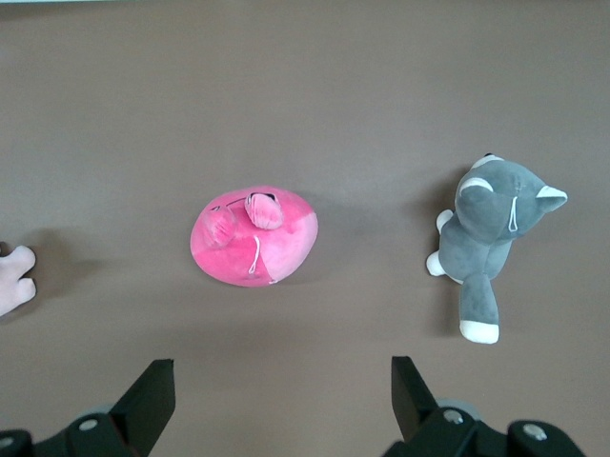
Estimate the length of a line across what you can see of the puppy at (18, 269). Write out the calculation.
Real size ≈ 9.6 cm
Edges: (18, 248), (18, 306)
Size in pixels = 306 - 248 = 58 px
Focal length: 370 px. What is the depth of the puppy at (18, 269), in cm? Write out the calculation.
Depth = focal length × real size / size in pixels = 370 × 9.6 / 58 = 61.2 cm
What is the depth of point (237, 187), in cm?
62.7
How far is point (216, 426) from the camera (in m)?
0.632
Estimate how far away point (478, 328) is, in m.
0.512
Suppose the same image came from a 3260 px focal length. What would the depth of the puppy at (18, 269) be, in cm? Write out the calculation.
Depth = focal length × real size / size in pixels = 3260 × 9.6 / 58 = 539.6 cm
